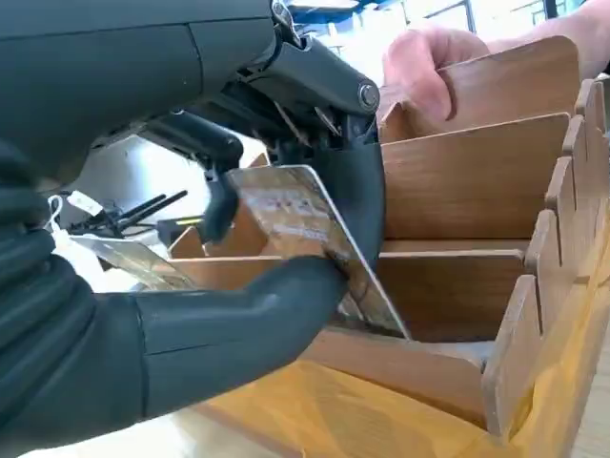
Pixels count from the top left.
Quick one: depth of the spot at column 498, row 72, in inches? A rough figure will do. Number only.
7

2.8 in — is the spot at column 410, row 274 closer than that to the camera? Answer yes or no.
no

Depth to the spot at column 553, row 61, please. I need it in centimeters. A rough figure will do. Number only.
17

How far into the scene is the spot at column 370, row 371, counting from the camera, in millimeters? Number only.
115

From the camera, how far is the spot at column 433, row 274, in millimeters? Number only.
125

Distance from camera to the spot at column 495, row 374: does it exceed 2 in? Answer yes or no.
yes

